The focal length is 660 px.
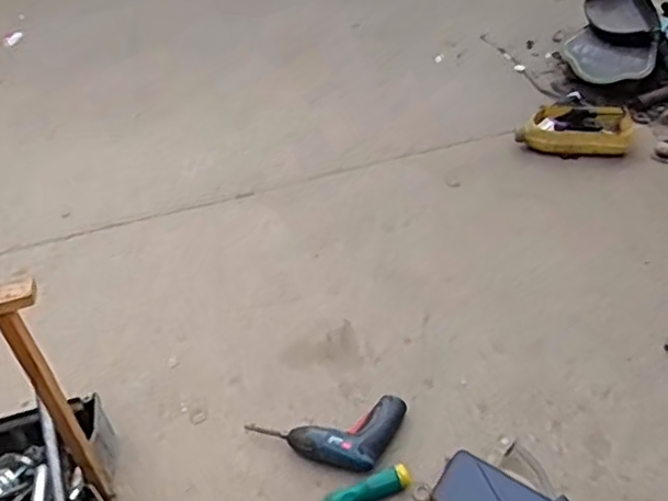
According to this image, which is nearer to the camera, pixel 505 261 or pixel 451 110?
pixel 505 261

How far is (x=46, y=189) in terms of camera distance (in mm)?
1442

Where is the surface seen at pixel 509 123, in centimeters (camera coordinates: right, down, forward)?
(39.4, -28.6, 144.0)

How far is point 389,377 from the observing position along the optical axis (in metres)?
1.002

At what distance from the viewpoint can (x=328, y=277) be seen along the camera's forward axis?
115.8 cm

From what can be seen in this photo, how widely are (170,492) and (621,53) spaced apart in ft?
4.079

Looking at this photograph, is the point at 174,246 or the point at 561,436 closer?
the point at 561,436

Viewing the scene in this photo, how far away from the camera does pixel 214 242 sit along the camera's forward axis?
1.263 metres

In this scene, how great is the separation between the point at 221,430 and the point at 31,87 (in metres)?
1.130

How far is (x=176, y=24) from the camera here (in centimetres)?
194.6

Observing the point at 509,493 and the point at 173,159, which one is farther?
the point at 173,159

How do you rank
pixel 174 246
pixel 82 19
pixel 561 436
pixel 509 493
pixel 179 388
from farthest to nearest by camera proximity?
pixel 82 19 → pixel 174 246 → pixel 179 388 → pixel 561 436 → pixel 509 493

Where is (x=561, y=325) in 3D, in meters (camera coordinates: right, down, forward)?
(0.360, 0.119, 1.016)

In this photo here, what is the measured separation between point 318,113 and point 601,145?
2.111ft

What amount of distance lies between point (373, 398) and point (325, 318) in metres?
0.175

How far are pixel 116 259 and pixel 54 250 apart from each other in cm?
11.8

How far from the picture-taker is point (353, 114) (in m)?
1.533

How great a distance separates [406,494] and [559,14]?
1.417m

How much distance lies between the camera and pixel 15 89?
1700 mm

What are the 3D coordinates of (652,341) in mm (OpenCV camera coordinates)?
(488, 141, 966)

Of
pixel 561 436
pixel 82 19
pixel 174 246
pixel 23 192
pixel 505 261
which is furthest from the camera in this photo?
pixel 82 19

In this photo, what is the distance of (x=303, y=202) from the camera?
1302 mm

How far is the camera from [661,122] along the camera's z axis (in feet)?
4.419
